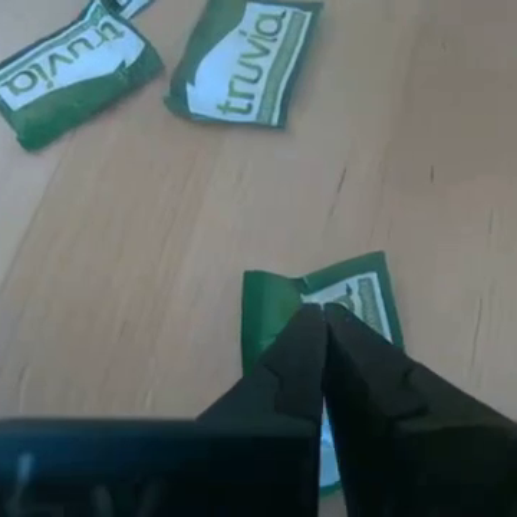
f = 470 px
How far vertically does the Truvia packet near x=234, y=78 sit from the gripper's forward line, in the gripper's own frame? (Unit: inches)

up by 2

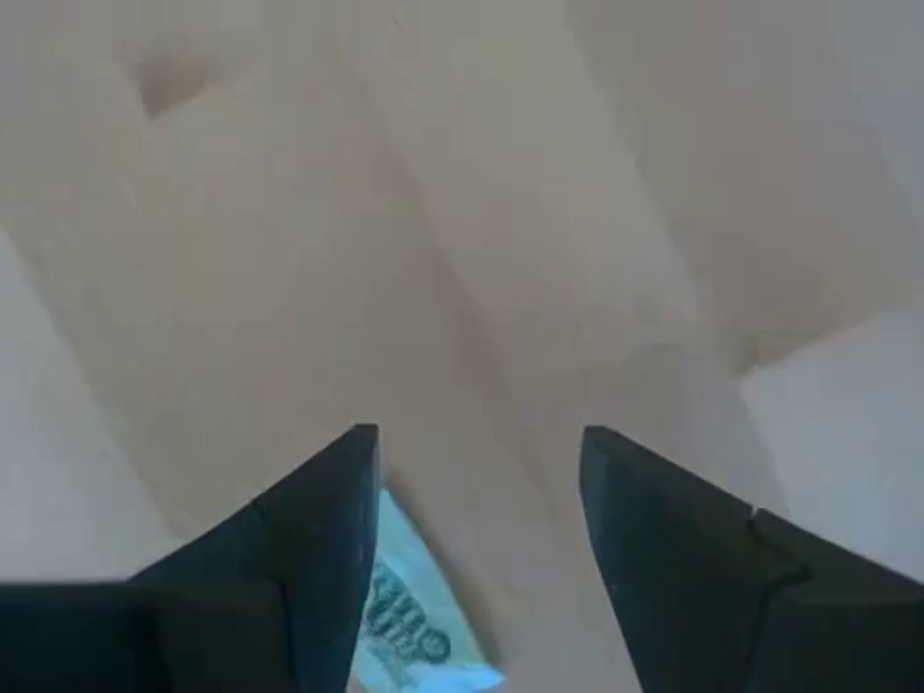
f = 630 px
How far vertically does the green-and-white paper Truvia sachet sit from the gripper's forward line, in the gripper's own frame? (Unit: inches)

down by 3

